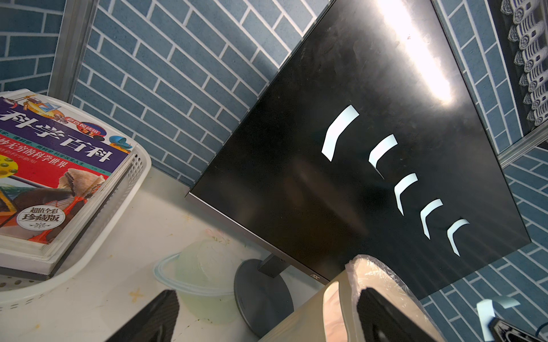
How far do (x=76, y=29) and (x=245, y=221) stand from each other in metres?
0.50

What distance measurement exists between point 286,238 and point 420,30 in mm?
322

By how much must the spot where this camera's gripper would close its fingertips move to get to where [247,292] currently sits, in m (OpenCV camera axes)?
(-0.051, 0.199, 0.370)

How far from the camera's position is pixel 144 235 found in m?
0.41

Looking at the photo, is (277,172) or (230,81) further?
(230,81)

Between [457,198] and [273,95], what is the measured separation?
36.7cm

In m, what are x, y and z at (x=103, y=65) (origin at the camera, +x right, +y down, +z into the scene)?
(-0.383, -0.254, 0.445)

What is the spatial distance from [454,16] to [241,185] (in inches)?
24.96

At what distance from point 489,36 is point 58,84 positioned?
1.04 metres

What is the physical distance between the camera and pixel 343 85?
234 mm

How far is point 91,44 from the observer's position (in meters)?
0.42

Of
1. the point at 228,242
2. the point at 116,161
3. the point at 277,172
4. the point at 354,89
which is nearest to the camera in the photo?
the point at 354,89

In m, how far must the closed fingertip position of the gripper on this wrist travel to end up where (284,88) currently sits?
0.21

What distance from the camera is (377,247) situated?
383mm

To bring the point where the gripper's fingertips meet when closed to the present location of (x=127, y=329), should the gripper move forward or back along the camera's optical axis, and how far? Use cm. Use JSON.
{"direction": "back", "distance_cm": 2.9}

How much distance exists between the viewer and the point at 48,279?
0.24 m

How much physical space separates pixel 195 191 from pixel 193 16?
37.5 cm

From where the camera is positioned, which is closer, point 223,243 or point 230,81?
point 230,81

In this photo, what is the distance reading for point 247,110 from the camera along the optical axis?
0.52 meters

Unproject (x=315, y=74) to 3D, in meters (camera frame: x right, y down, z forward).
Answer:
(0.055, -0.118, 0.225)

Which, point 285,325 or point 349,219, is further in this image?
point 349,219

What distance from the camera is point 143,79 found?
467mm

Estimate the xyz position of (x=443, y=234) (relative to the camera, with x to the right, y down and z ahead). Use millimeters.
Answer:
(347, 98, 380)

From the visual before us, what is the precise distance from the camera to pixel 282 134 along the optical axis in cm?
25.6

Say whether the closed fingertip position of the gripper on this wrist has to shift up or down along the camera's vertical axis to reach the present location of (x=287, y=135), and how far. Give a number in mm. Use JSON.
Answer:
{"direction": "up", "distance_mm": 109}

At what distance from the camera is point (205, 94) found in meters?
0.50

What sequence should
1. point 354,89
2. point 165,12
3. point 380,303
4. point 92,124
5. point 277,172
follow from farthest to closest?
point 165,12
point 92,124
point 277,172
point 354,89
point 380,303
